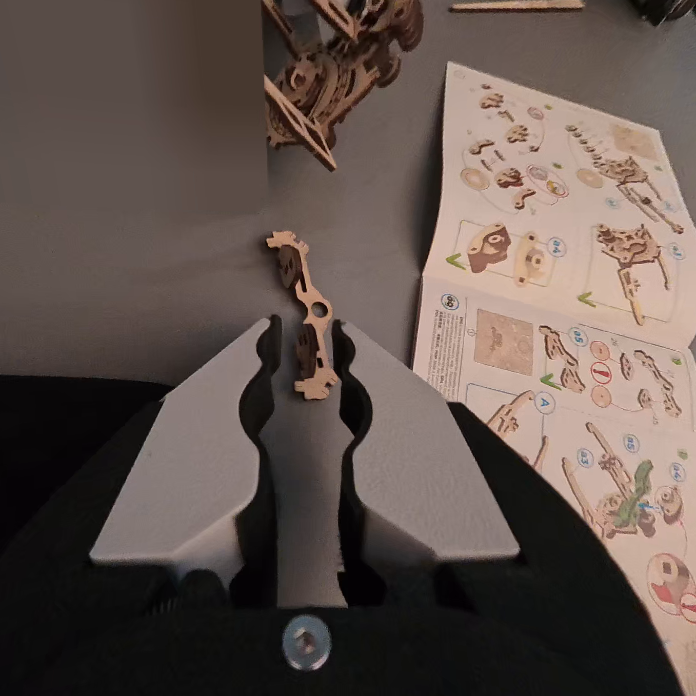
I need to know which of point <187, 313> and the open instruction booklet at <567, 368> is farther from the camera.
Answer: The farther one is the open instruction booklet at <567, 368>.
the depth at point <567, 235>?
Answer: 21.1 cm from the camera.
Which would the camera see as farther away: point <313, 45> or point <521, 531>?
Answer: Point <313, 45> is the farther one.
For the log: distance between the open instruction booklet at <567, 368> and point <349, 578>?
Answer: Close to 13.3 cm.
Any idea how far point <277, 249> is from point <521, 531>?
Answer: It's about 15.0 cm.
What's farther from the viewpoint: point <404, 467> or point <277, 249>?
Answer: That's point <277, 249>.
